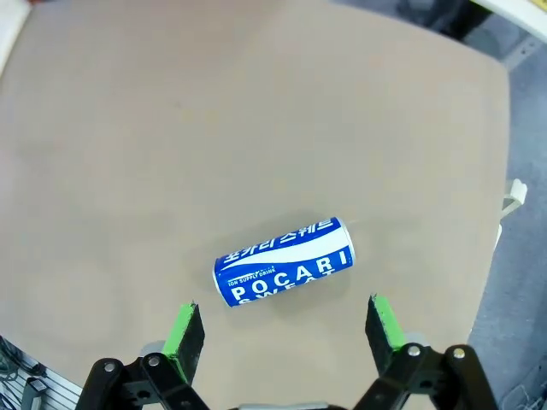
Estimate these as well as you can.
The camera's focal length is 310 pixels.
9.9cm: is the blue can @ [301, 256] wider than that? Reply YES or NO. NO
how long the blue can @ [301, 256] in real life 12.4cm
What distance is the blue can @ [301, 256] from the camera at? 26.3cm
